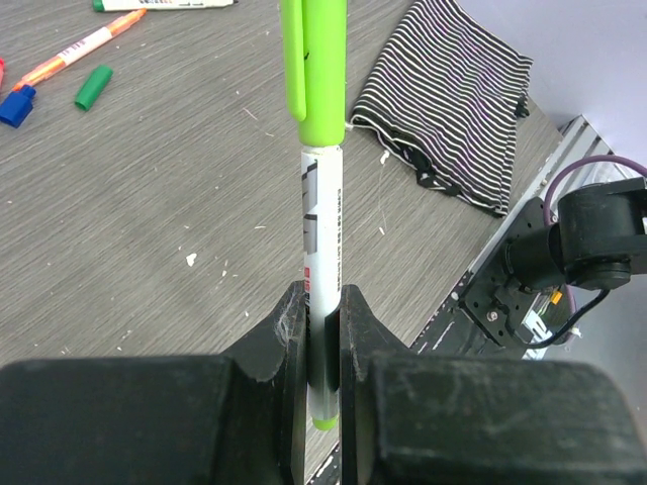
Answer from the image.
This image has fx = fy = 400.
Question: Now determine: point (x=288, y=419) or point (x=410, y=207), which is farther from the camera? Reply in plain English.
Answer: Looks like point (x=410, y=207).

Question: As seen in the photo, which lies farther from the camera: point (x=448, y=43) or point (x=348, y=95)? Reply in plain English.
Answer: Point (x=448, y=43) is more distant.

Question: Please tell me whether point (x=347, y=345) or point (x=259, y=318) is farther from the camera. Reply in plain English.
Answer: Point (x=259, y=318), it's more distant.

Question: Give me the depth of point (x=365, y=233). Answer in inches. Reply in plain English.
Answer: Roughly 15.4 inches from the viewpoint.

Question: How far is it from point (x=348, y=95) over to point (x=347, y=345)? Answer in inches. Reply in plain English.
Answer: Close to 15.4 inches.

Question: In three-dimensional space, how far apart are point (x=259, y=318) and point (x=288, y=419)? Answer in inches. Reply in plain English.
Answer: Just about 10.0 inches.

